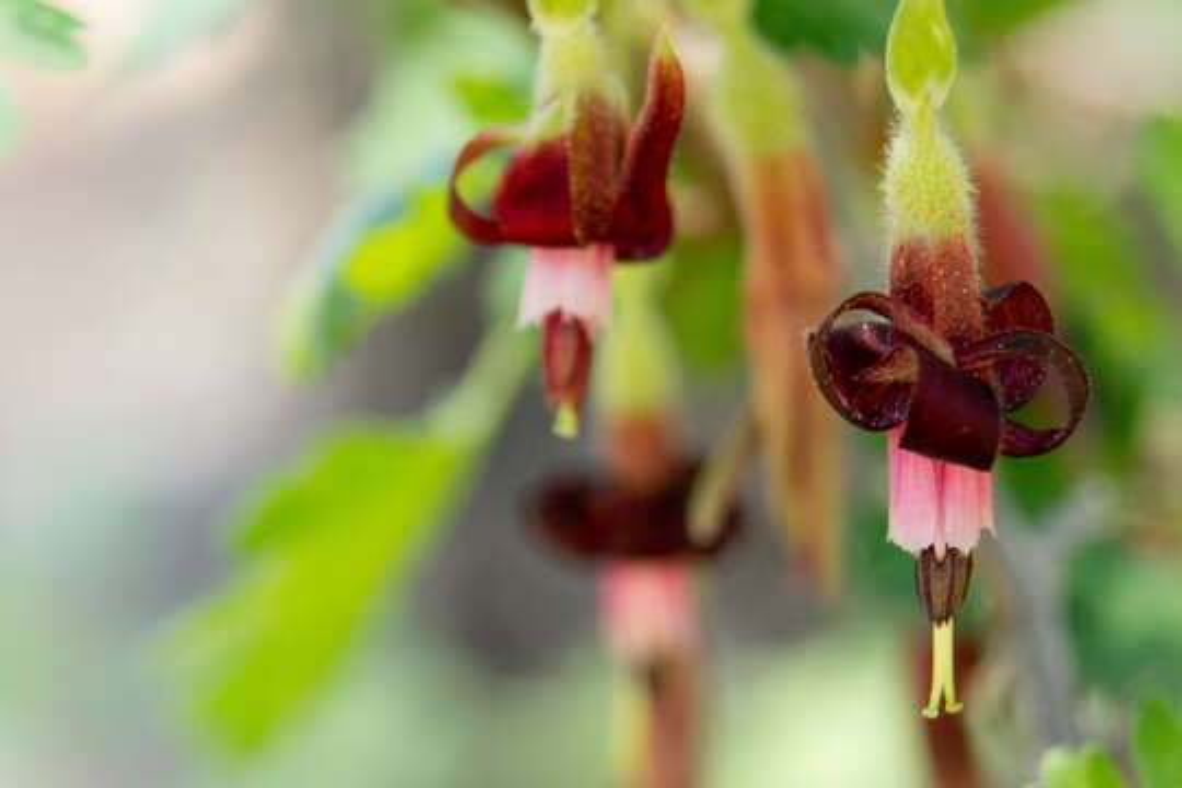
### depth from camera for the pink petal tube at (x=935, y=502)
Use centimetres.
Around 9.4 cm.

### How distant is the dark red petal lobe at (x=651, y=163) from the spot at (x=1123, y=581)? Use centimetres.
Approximately 5.0 cm.

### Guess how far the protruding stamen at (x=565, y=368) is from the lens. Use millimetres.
About 101 mm from the camera.

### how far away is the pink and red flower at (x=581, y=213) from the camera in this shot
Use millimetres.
It's roughly 97 mm from the lens.

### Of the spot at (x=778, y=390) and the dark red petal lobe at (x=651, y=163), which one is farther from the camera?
The spot at (x=778, y=390) is the farther one.

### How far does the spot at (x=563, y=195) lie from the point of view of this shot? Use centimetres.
The camera is 9.8 cm from the spot at (x=563, y=195).

